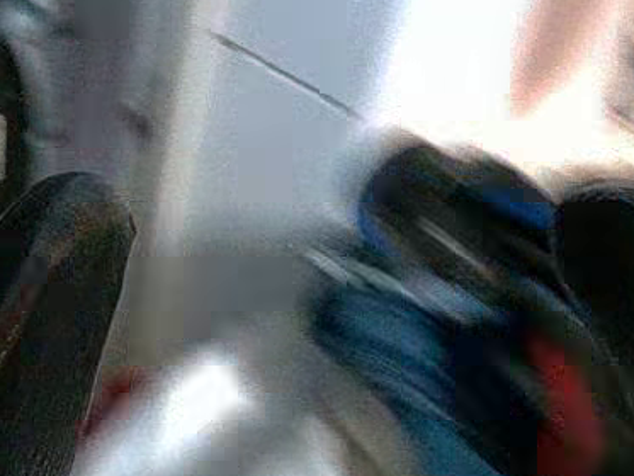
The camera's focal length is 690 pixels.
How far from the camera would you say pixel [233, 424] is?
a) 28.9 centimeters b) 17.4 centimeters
a) 28.9 centimeters
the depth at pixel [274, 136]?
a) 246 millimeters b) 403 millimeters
b) 403 millimeters
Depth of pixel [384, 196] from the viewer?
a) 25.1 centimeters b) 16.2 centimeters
a) 25.1 centimeters
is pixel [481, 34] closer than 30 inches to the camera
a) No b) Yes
b) Yes
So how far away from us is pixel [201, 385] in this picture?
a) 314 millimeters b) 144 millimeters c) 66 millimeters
a) 314 millimeters
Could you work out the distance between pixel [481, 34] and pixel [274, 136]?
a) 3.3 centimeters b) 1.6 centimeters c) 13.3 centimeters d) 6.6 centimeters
c) 13.3 centimeters
